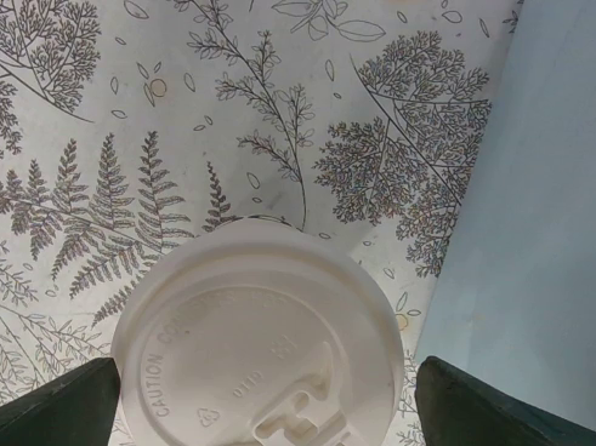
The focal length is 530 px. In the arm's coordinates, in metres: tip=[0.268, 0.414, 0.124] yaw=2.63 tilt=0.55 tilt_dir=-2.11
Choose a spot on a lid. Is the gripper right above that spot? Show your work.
Lid: at (260, 358)
Going straight down, the gripper lands at: (264, 361)
Offset right in the image ≈ -0.001 m
Offset up in the image ≈ 0.003 m
Image right, in the arm's axes = (cos(yaw), sin(yaw)) = (cos(2.63), sin(2.63)) = (-0.872, 0.490)
Image up, in the arm's axes = (-sin(yaw), cos(yaw)) = (-0.490, -0.872)
Move = offset right × image right + offset up × image up = -0.001 × (-0.872, 0.490) + 0.003 × (-0.490, -0.872) = (-0.001, -0.003) m
Goal = tip + move = (0.268, 0.414) + (-0.001, -0.003) = (0.267, 0.411) m
Length of the move = √((-0.001)² + (-0.003)²) = 0.003 m
Lined up (within 0.02 m)? 0.003 < 0.02, so yes
